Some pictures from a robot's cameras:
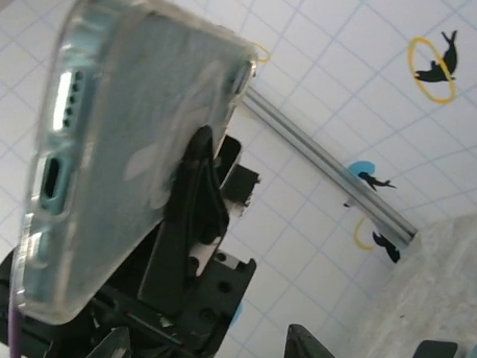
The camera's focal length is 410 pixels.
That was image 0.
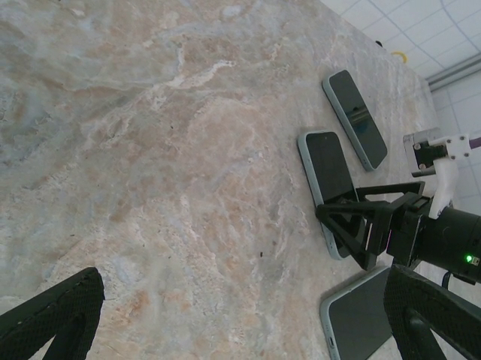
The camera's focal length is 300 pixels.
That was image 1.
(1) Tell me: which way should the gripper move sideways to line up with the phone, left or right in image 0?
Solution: left
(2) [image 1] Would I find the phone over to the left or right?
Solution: right
